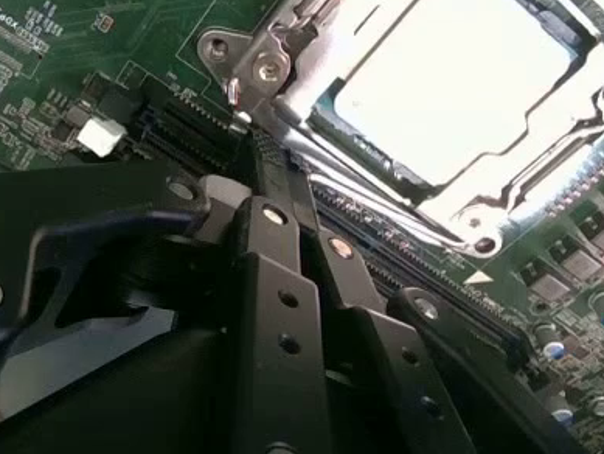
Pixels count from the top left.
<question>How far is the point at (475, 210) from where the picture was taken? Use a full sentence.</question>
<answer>The point at (475, 210) sits 17.0 cm from the camera.</answer>
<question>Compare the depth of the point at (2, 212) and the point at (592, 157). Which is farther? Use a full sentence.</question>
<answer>Of the point at (2, 212) and the point at (592, 157), the camera is farther from the point at (592, 157).</answer>
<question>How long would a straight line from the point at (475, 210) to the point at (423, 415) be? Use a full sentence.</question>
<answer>Between the point at (475, 210) and the point at (423, 415), the distance is 9.5 cm.</answer>
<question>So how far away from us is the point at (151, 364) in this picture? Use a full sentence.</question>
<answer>The distance between the lens and the point at (151, 364) is 7.7 cm.</answer>
